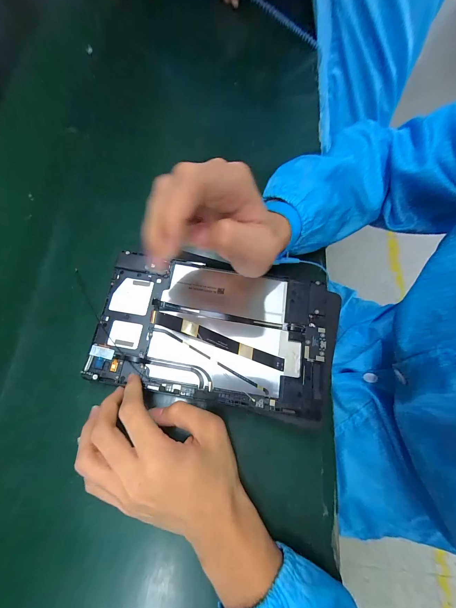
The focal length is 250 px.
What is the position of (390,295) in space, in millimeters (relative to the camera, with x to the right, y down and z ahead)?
(763, -17, 1267)

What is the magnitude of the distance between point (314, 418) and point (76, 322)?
276mm

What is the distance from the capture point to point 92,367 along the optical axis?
0.23 meters

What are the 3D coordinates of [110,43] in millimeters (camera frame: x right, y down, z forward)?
(-397, -845, 911)

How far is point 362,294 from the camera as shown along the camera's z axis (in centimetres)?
129.7

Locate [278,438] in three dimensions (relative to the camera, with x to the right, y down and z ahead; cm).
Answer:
(5.0, 14.0, 24.4)

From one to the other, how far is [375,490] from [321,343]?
0.27 metres

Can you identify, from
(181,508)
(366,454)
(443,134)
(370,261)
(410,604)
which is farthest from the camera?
(370,261)

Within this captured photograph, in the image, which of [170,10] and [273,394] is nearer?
[273,394]

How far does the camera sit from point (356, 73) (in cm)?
60.1

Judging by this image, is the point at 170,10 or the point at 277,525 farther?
the point at 170,10

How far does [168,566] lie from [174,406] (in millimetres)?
144

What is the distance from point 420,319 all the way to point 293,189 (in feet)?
0.62

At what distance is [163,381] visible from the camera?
9.25 inches

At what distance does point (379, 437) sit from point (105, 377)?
396mm

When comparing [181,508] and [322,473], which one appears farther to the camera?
[322,473]

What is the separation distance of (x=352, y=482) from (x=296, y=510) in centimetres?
20.2

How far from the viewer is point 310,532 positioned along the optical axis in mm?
211

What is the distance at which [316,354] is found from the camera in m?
0.26

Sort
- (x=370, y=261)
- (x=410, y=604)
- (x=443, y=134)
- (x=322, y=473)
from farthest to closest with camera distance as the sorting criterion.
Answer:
(x=370, y=261) > (x=410, y=604) > (x=443, y=134) > (x=322, y=473)

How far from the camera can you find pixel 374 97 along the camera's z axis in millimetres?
636

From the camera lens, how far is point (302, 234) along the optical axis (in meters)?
0.28

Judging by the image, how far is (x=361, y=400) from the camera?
0.40 m
